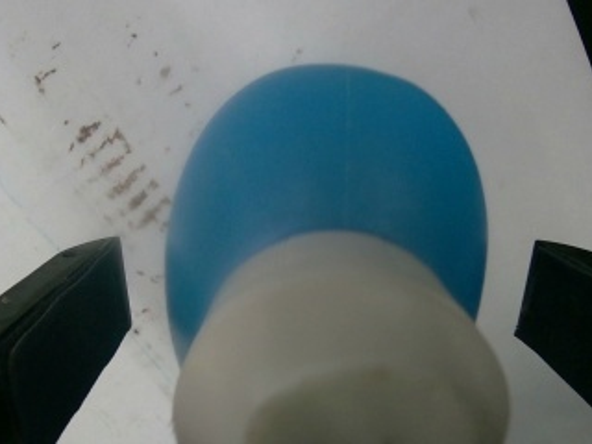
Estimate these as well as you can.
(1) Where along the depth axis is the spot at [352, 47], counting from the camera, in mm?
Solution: 201 mm
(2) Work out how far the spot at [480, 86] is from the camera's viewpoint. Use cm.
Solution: 20.7 cm
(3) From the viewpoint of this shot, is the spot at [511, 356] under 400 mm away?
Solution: Yes
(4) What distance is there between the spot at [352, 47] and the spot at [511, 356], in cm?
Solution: 21.0 cm
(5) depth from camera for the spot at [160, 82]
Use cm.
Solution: 20.6 cm
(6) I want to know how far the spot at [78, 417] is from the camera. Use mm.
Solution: 274 mm
